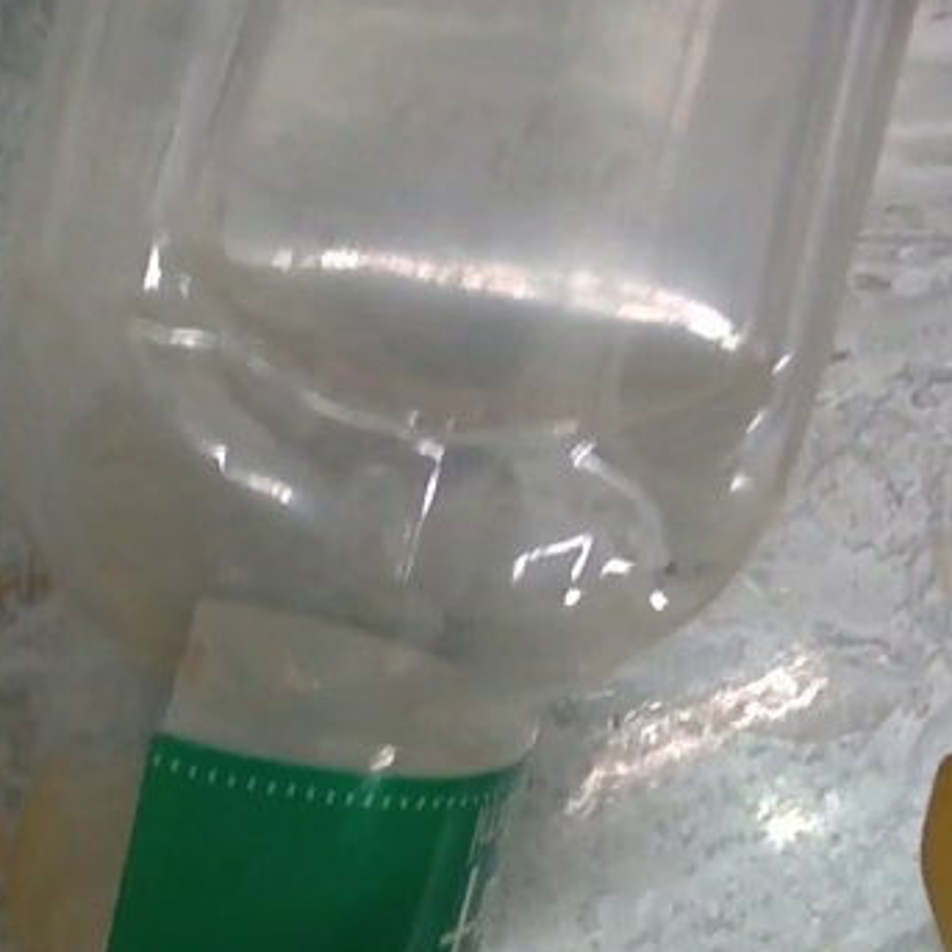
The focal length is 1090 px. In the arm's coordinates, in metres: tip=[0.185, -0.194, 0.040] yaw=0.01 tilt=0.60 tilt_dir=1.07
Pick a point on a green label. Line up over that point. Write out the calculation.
Green label: pixel (292, 886)
Spot straight below the gripper: (373, 749)
Gap right in the image: about -0.014 m
Gap up in the image: about -0.005 m
Image right, in the arm's axes = (cos(yaw), sin(yaw)) = (cos(0.01), sin(0.01)) = (1.000, 0.010)
Image up, in the arm's axes = (-sin(yaw), cos(yaw)) = (-0.010, 1.000)
Move = gap right * image right + gap up * image up = -0.014 * (1.000, 0.010) + (-0.005) * (-0.010, 1.000) = (-0.014, -0.005) m
Goal = tip + move = (0.185, -0.194) + (-0.014, -0.005) = (0.171, -0.199) m
Distance to move = sqrt((-0.014)^2 + (-0.005)^2) = 0.015 m
Lined up before moving (within 0.02 m)? 0.015 < 0.02, so yes
